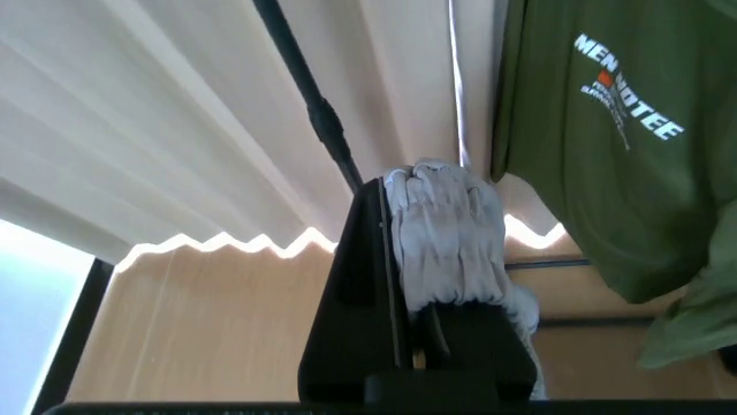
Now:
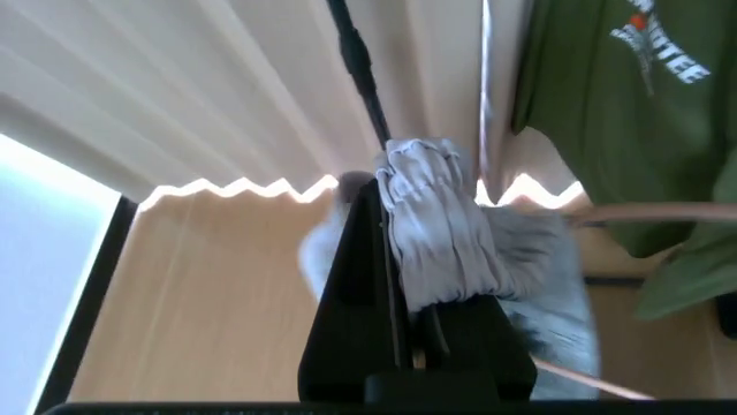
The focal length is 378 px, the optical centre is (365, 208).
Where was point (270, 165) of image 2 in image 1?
[250, 221]
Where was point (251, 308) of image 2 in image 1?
[236, 371]
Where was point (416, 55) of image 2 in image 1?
[390, 114]
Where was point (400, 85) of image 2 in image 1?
[377, 141]
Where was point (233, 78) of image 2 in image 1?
[207, 142]
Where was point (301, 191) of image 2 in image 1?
[283, 247]
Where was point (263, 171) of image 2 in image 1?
[243, 227]
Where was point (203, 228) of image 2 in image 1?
[183, 287]
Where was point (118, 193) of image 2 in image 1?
[91, 255]
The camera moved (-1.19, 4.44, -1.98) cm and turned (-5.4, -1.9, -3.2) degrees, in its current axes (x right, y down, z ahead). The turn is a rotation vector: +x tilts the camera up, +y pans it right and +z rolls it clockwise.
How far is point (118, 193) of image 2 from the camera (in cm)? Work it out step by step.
In image 1: (91, 255)
Lens distortion: small
Corrected for the turn = (91, 255) rotated by (5.4, 1.9, 3.2) degrees = (110, 204)
Parallax in y = 204 - 193 = 11 px
Pixels from centre = 204 - 208 = -4 px
Depth = (focal length · move down - pixels from centre · move ahead) / parallax = (378 · 4.44 - (-4) · (-1.98)) / 11 = (1678.32 - 7.92) / 11 = 1670.4 / 11 = 151.9 cm
